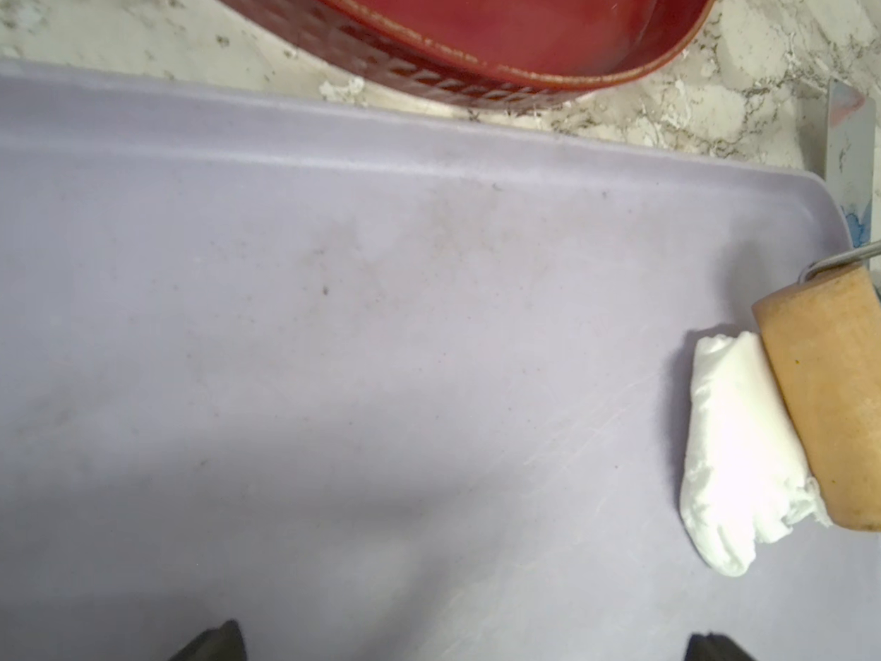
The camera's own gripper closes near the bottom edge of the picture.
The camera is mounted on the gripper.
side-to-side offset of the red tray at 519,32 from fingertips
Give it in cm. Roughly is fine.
Right: 2 centimetres.
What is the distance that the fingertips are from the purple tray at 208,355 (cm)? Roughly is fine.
~8 centimetres.
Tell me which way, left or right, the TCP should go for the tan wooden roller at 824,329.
Right.
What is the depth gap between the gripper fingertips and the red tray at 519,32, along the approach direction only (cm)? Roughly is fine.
~13 centimetres.
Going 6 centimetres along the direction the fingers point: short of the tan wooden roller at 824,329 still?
Yep.
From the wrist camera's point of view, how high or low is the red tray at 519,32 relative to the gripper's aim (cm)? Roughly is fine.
Up: 12 centimetres.
